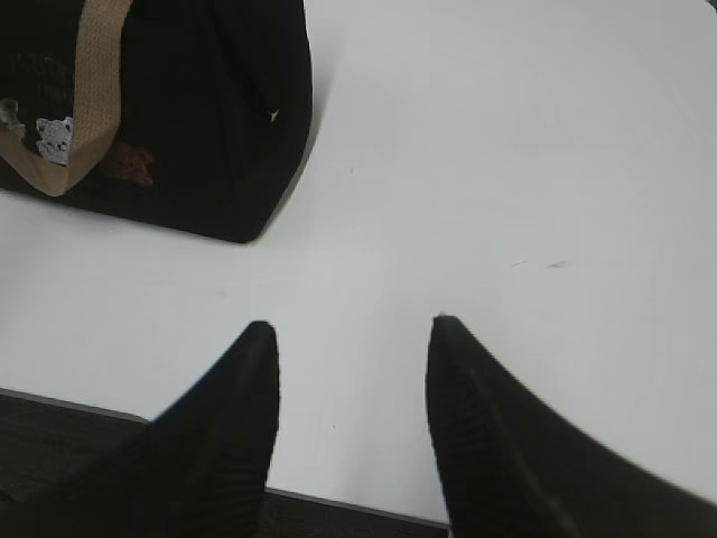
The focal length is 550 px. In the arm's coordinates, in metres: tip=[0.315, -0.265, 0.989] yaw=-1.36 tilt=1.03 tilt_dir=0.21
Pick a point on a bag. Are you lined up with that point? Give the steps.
Bag: pixel (189, 123)
Where the gripper would land if lowered straight down: (348, 522)
Offset right in the image ≈ -0.093 m
Offset up in the image ≈ 0.202 m
Image right, in the arm's axes = (cos(yaw), sin(yaw)) = (cos(-1.36), sin(-1.36)) = (0.209, -0.978)
Image up, in the arm's axes = (-sin(yaw), cos(yaw)) = (0.978, 0.209)
Move = offset right · image right + offset up · image up = -0.093 · (0.209, -0.978) + 0.202 · (0.978, 0.209) = (0.178, 0.133) m
Target = tip + move = (0.315, -0.265) + (0.178, 0.133) = (0.493, -0.132) m
Length of the move = √(0.178² + 0.133²) = 0.222 m
Lined up (within 0.02 m)? 0.222 ≥ 0.02, so no
